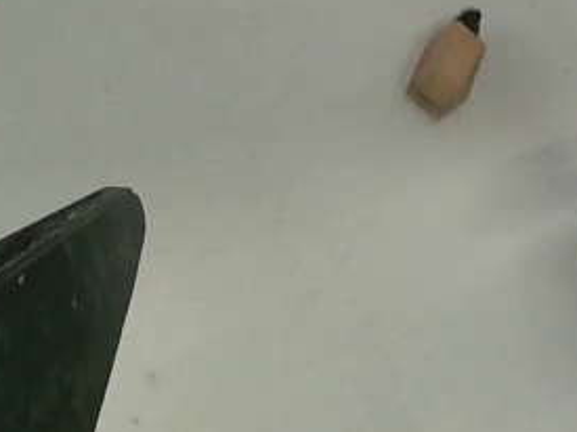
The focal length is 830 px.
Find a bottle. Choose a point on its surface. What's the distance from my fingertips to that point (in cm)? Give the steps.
Where the fingertips would meet: at (361, 210), depth ≈ 14.9 cm
Bottle: at (445, 68), depth ≈ 56.2 cm
Ahead = object depth - fingertip depth = 56.2 - 14.9 = 41.3 cm
Right of the fingertips ≈ 4.2 cm
Down from the fingertips ≈ -5.0 cm
Straight-line distance = sqrt(ahead^2 + right^2 + down^2) = sqrt(41.3^2 + 4.2^2 + (-5.0)^2) = 41.8 cm
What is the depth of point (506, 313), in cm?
52.9
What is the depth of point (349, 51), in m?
0.56
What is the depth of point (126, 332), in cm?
37.4
